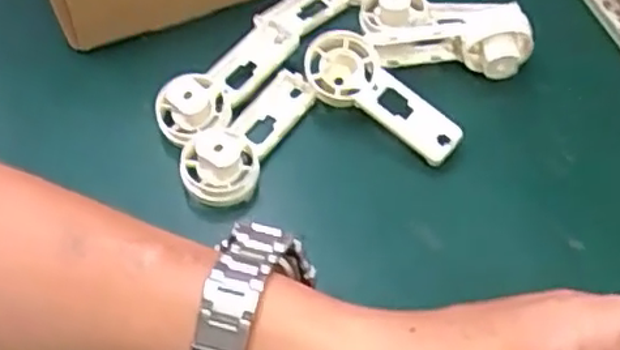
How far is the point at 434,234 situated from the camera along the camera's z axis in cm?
38.6

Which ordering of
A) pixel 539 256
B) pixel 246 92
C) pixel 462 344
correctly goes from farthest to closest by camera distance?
pixel 246 92 > pixel 539 256 > pixel 462 344

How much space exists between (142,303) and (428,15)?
259mm

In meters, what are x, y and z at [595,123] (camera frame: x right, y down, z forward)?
(0.158, -0.029, 0.427)

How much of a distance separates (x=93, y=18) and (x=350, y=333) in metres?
0.24

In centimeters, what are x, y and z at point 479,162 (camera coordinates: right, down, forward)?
(9.1, -0.7, 41.0)

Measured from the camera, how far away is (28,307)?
30.0 cm

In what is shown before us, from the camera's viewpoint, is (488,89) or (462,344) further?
(488,89)

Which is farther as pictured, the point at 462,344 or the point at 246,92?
the point at 246,92

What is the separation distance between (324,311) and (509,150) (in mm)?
167

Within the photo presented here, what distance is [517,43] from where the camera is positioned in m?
0.42

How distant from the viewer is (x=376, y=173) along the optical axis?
0.40 meters

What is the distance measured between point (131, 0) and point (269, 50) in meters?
0.08

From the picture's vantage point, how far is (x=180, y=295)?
30.0 centimetres

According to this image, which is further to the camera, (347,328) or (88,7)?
(88,7)

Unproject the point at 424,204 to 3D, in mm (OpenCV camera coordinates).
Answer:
(59, 15, 394)

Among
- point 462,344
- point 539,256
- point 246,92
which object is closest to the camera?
point 462,344

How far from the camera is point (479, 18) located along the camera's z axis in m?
0.46

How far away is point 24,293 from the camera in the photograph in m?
0.30

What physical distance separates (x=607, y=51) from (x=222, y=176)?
0.25 metres

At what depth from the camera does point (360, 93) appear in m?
0.41

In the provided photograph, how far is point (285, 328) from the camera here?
28.8 centimetres
